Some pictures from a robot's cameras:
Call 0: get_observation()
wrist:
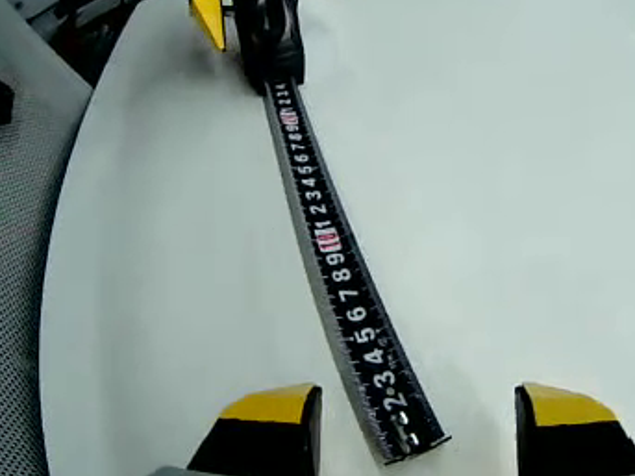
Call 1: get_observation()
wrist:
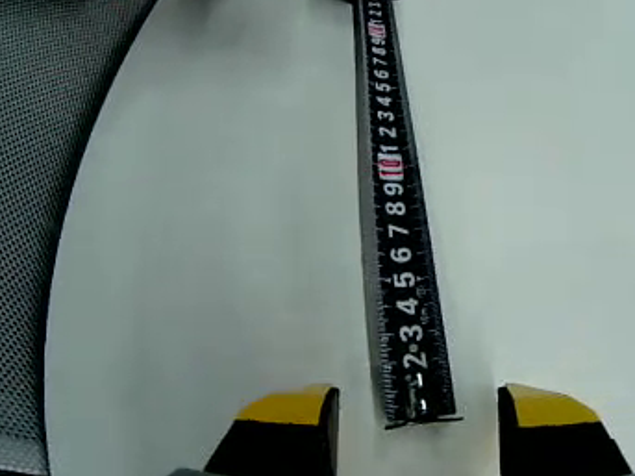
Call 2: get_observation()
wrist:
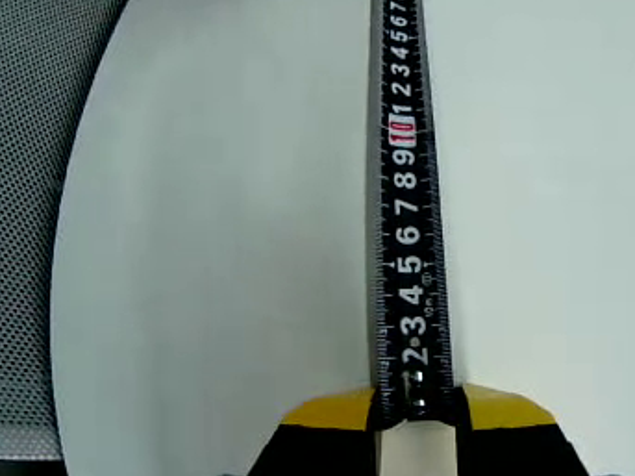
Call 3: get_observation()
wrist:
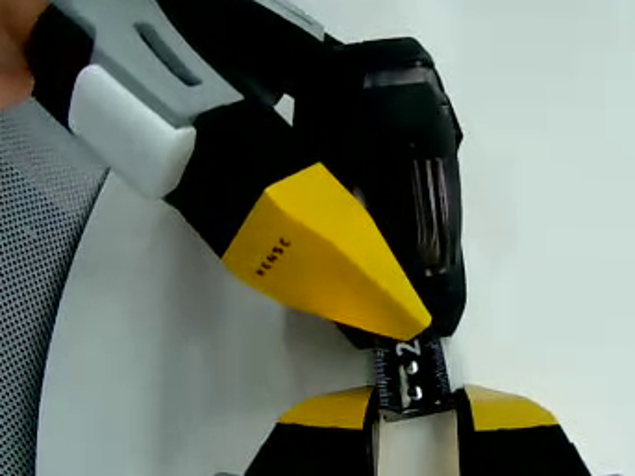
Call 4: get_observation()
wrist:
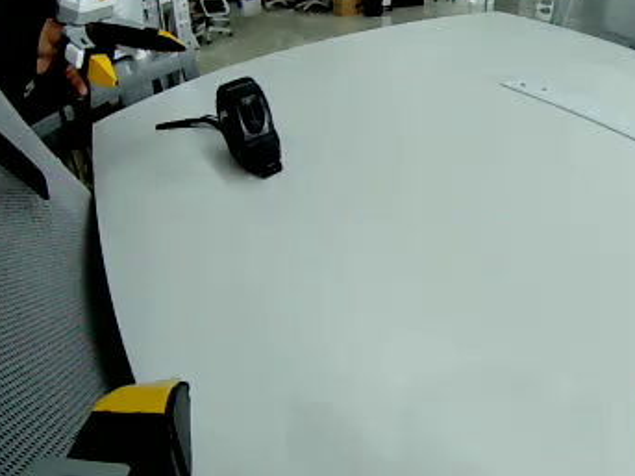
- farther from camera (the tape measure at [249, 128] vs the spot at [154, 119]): spot at [154, 119]
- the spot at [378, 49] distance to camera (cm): 72.2
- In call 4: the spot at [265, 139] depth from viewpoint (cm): 38.9
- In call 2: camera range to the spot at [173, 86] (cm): 18.9
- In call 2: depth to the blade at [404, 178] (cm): 13.4
